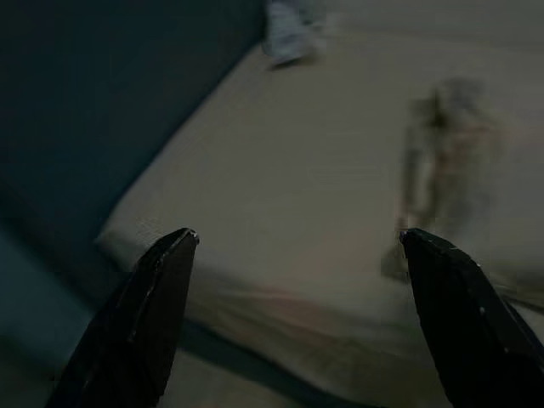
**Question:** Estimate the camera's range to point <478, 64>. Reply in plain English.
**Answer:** Around 81.8 centimetres.

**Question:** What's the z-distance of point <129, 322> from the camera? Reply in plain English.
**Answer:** It's about 6.9 centimetres away.

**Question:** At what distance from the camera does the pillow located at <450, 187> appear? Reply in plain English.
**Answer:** Looks like 44.8 centimetres.

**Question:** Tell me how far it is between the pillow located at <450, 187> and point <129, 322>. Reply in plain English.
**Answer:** Around 45.9 centimetres, point to point.

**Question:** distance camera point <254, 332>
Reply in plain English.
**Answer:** Maybe 50.7 centimetres.

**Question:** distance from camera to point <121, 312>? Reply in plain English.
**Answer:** That's 7.1 centimetres.

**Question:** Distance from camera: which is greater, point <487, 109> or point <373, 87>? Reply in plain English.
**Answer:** That's point <373, 87>.

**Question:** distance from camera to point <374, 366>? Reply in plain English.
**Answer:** I'd estimate 43.8 centimetres.

